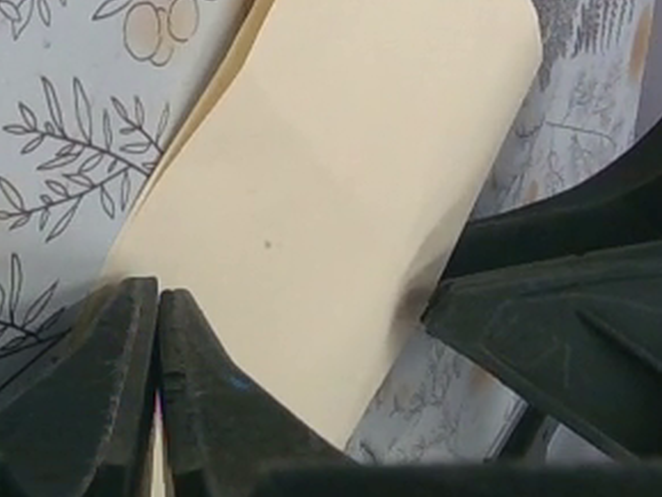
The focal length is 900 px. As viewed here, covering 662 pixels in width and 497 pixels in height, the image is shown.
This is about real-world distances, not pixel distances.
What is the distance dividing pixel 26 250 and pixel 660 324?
6.27 inches

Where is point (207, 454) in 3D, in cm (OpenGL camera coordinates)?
(-1.1, -1.8, -7.9)

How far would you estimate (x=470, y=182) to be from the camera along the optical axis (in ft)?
0.784

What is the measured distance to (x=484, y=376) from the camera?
37.2 centimetres

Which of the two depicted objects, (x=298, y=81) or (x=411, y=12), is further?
(x=411, y=12)

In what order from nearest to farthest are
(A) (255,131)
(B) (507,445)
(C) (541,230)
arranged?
1. (A) (255,131)
2. (C) (541,230)
3. (B) (507,445)

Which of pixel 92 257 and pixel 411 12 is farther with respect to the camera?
pixel 411 12

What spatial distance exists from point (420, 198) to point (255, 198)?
60 mm

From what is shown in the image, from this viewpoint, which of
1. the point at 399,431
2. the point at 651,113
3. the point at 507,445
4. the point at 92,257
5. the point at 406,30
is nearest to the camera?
the point at 92,257

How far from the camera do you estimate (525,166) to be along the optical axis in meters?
0.355

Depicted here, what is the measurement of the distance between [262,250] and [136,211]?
0.034 meters

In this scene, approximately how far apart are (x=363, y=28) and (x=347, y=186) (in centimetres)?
3.2

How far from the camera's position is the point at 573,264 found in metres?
0.219

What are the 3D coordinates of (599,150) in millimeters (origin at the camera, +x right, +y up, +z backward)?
(129, 49, -467)

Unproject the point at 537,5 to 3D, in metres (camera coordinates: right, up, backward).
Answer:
(0.069, 0.083, -0.319)

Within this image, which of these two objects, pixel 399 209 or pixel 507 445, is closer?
pixel 399 209

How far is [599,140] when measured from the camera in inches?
18.17

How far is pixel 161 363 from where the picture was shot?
0.110m

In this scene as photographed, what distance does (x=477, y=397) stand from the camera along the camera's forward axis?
0.372m

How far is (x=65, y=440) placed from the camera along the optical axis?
0.080m

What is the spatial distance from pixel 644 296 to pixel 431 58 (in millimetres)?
75

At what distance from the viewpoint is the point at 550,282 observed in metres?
0.215

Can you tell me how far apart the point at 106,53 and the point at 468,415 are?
26.7 cm
